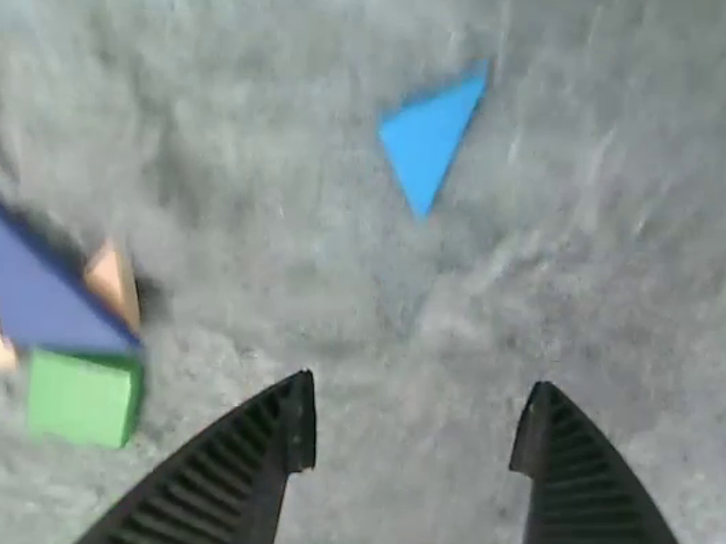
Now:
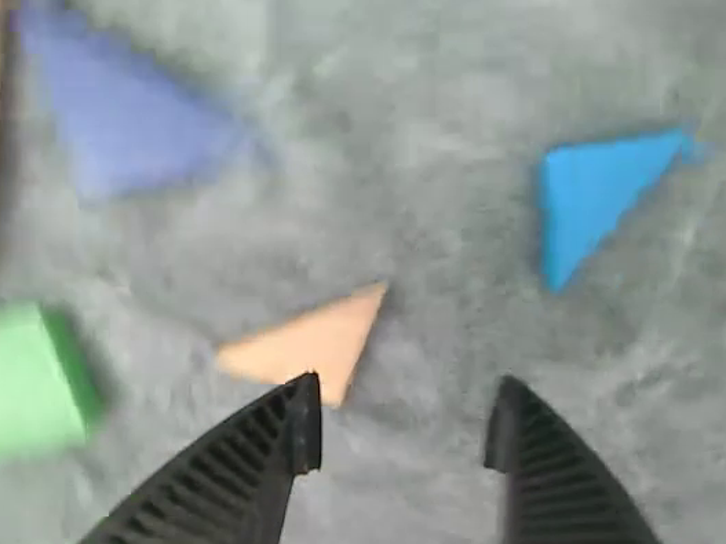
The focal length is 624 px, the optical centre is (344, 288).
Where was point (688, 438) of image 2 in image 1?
[577, 300]
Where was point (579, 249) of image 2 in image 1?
[429, 191]
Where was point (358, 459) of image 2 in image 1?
[329, 381]
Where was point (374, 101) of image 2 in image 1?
[238, 130]
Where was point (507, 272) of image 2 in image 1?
[386, 220]
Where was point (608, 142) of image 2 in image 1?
[424, 101]
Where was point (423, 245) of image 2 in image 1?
[316, 221]
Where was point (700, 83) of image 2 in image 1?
[486, 27]
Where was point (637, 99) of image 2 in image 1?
[438, 58]
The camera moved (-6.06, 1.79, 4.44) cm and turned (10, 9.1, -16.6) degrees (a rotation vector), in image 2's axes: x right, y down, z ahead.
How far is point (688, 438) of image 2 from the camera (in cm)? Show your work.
Match in image 1: (577, 300)
Lens distortion: small
Corrected for the turn = (577, 300) rotated by (-10, -9.1, 16.6) degrees = (447, 458)
Parallax in x = 447 - 688 = -241 px
Pixels from centre = 447 - 344 = 103 px
Depth = (focal length * move right - pixels from centre * move ahead) / parallax = (624 * (-6.06) - 103 * 4.44) / (-241) = (-3781.44 - 457.32) / (-241) = -4238.76 / (-241) = 17.6 cm
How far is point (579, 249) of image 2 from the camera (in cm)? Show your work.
Match in image 1: (429, 191)
Lens distortion: small
Corrected for the turn = (429, 191) rotated by (-10, -9.1, 16.6) degrees = (338, 313)
Parallax in x = 338 - 579 = -241 px
Pixels from centre = 338 - 344 = -6 px
Depth = (focal length * move right - pixels from centre * move ahead) / parallax = (624 * (-6.06) - (-6) * 4.44) / (-241) = (-3781.44 - (-26.64)) / (-241) = -3754.8 / (-241) = 15.6 cm
